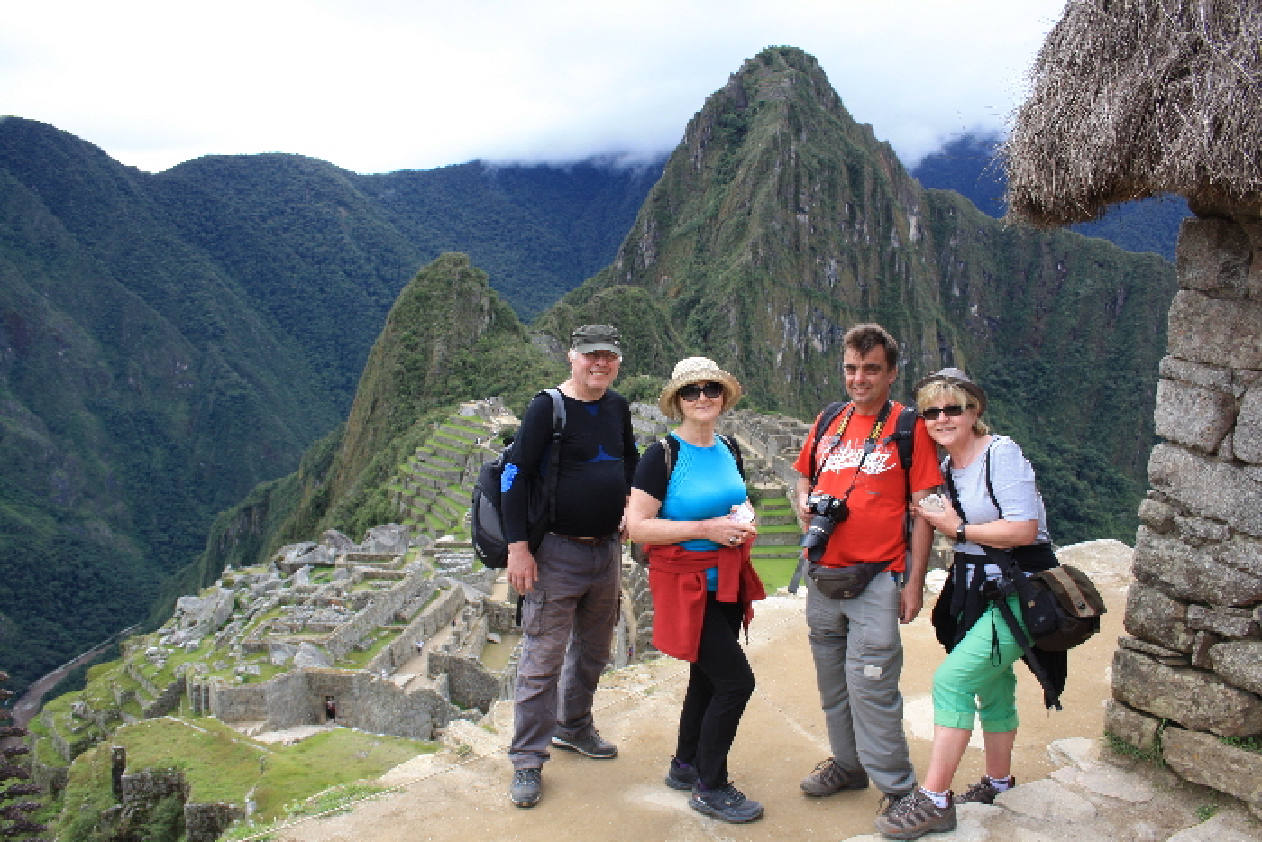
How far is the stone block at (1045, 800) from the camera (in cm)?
316.2
